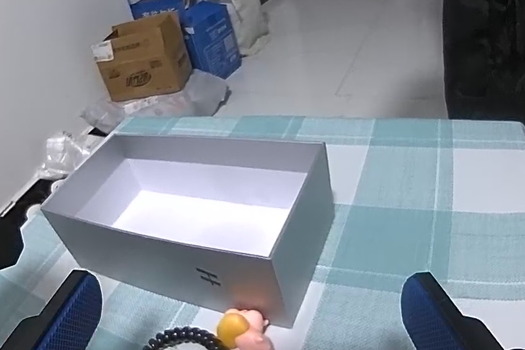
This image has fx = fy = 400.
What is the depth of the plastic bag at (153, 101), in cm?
137.6
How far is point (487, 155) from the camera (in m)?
0.28
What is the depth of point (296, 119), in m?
0.40
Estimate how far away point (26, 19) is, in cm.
101.6
